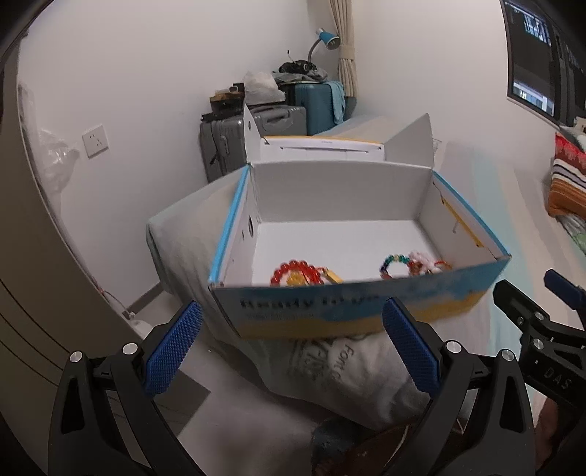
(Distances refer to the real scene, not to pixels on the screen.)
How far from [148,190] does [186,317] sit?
0.881 meters

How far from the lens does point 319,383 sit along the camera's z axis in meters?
0.300

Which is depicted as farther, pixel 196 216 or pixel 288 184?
pixel 196 216

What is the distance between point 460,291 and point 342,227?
0.240 meters

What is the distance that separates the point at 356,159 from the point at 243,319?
0.513 metres

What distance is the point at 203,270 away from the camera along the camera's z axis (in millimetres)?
377

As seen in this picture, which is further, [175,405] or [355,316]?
[175,405]

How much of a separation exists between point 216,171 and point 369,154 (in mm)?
620

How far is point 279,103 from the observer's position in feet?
2.946

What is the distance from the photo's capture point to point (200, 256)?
1.259ft

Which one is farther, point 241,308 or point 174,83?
point 174,83

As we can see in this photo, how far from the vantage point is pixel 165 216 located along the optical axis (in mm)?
506

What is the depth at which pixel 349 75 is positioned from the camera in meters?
1.021

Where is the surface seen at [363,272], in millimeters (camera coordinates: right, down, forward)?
(107, 48, 321)

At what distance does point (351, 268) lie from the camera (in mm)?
329

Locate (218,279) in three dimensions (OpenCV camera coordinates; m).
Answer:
(-0.062, 0.033, 0.184)

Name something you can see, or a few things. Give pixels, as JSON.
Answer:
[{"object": "red bead bracelet", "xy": [298, 267]}]

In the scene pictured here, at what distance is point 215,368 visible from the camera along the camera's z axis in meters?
0.738
